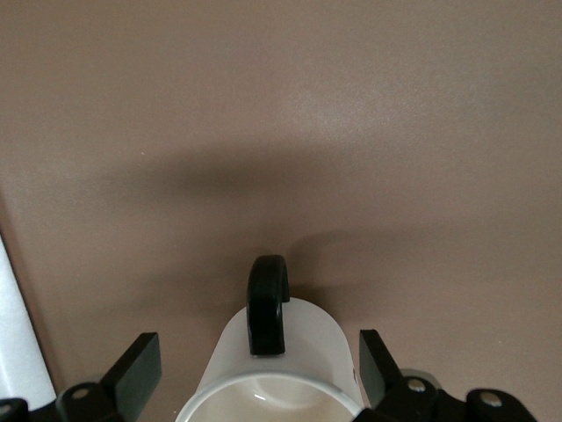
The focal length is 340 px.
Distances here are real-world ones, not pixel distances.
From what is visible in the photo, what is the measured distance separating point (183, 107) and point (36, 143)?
0.097 meters

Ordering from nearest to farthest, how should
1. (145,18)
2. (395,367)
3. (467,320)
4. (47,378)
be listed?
(395,367) → (145,18) → (467,320) → (47,378)

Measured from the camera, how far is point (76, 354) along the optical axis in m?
0.237

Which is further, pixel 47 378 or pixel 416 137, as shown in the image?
pixel 47 378

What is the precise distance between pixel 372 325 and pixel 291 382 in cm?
6.8

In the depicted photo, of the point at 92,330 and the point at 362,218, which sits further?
the point at 92,330

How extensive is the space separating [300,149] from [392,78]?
0.065 meters

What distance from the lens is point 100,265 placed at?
8.80 inches

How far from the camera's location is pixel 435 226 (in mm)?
205

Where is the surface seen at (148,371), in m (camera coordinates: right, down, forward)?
(-0.055, 0.065, 0.137)

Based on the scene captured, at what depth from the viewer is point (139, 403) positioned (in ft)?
0.418

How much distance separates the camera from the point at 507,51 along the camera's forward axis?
18.5 cm

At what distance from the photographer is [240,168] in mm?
206

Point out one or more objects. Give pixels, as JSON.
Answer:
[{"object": "white mug", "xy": [273, 377]}]

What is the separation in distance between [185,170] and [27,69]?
111mm

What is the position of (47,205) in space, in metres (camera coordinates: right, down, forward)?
(-0.152, -0.005, 0.217)

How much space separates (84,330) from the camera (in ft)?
0.766

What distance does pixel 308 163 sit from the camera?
203 mm
